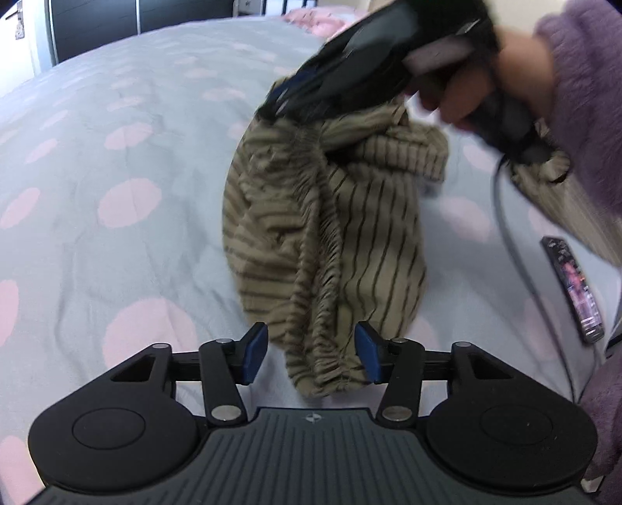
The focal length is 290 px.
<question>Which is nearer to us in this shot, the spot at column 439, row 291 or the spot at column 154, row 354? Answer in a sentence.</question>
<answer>It's the spot at column 154, row 354.</answer>
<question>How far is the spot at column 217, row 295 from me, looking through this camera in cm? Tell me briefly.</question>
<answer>Maybe 17.6 centimetres.</answer>
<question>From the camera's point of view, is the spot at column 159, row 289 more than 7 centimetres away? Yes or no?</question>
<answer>yes</answer>
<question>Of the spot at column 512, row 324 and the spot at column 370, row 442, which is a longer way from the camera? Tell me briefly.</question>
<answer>Looks like the spot at column 512, row 324.</answer>
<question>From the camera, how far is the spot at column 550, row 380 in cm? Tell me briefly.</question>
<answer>Approximately 18.7 centimetres.</answer>
